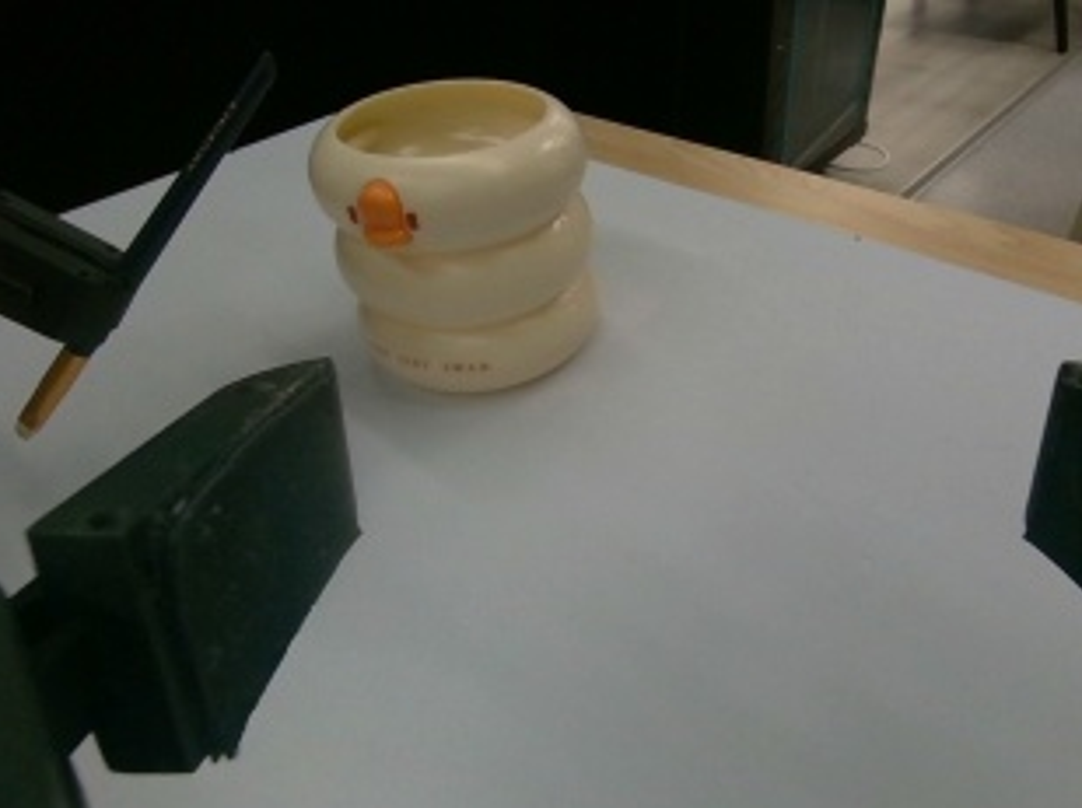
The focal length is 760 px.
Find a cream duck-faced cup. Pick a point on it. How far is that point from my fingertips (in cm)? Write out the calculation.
Where the fingertips would meet: at (709, 463), depth ≈ 11.2 cm
Cream duck-faced cup: at (446, 162), depth ≈ 25.1 cm
Ahead = object depth − fingertip depth = 25.1 − 11.2 = 13.9 cm
Right of the fingertips ≈ -7.6 cm
Down from the fingertips ≈ -9.1 cm
Distance = √(ahead² + right² + down²) = √(13.9² + (-7.6)² + (-9.1)²) = 18.3 cm
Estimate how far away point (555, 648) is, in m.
0.23
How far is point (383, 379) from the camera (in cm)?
32.4
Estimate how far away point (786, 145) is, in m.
1.68
